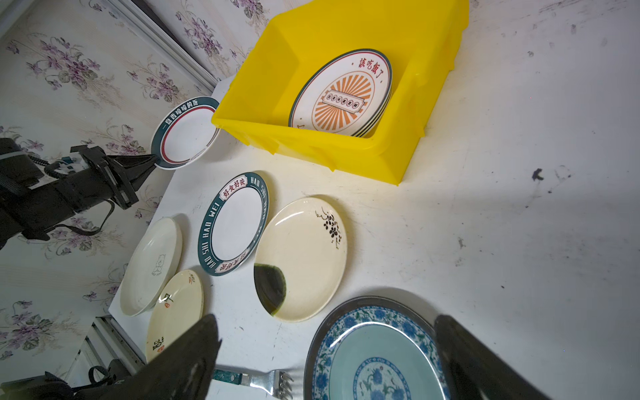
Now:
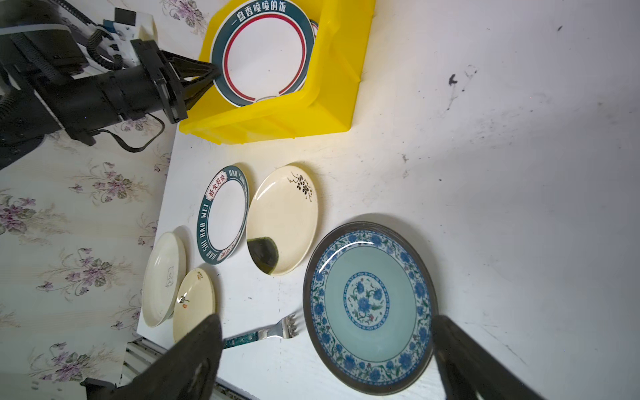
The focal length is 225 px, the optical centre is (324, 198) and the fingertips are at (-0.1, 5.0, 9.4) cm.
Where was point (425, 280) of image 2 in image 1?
out of view
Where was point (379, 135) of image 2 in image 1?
[434, 204]
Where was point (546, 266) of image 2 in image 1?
out of view
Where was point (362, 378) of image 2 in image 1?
out of view
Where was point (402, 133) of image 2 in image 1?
[463, 213]
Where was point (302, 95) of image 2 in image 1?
[370, 145]
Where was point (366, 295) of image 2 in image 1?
[383, 389]
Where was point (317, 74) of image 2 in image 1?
[392, 128]
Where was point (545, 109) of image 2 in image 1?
out of view
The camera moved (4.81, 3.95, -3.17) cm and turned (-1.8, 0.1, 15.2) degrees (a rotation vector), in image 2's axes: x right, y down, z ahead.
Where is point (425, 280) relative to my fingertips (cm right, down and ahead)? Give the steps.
Match in image 1: out of view, so can't triangulate
Depth ~ 20.0 cm
Right of the camera ~ 9.0 cm
Down from the camera ~ 6.9 cm
From the fingertips = (right, down, depth) - fingertips = (9.0, 6.9, 20.0) - (-0.1, 5.0, 9.4) = (9.1, 1.9, 10.6) cm
Would closing now pinch that exact spot? no
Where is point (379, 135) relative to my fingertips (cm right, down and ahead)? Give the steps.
Match in image 1: (434, 204)
Lens distortion: small
With the camera's turn undone = (434, 204) rotated by (1.8, -0.1, -15.2) degrees = (430, 168)
Parallax in x = 430 - 379 = 51 px
Pixels from centre = 430 - 324 = 106 px
Depth = (focal length * move right - pixels from centre * move ahead) / parallax = (225 * 4.81 - 106 * (-3.17)) / 51 = (1082.25 - (-336.02)) / 51 = 1418.27 / 51 = 27.8 cm
Right of the camera ~ 6.9 cm
Down from the camera ~ -7.3 cm
From the fingertips = (right, down, depth) - fingertips = (6.9, -7.3, 27.8) - (-0.1, 5.0, 9.4) = (7.0, -12.3, 18.4) cm
Would closing now pinch that exact spot? no
